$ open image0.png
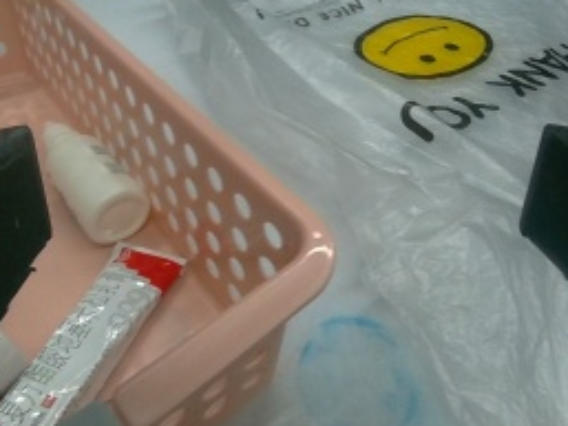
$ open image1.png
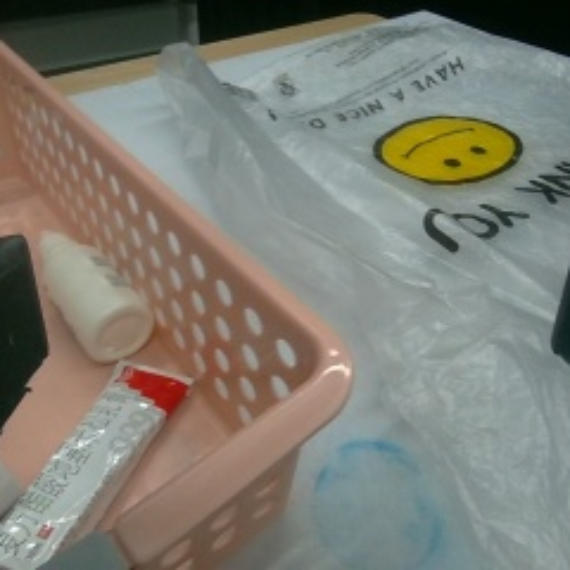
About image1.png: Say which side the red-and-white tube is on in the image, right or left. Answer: left
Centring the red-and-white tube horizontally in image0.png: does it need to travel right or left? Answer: right
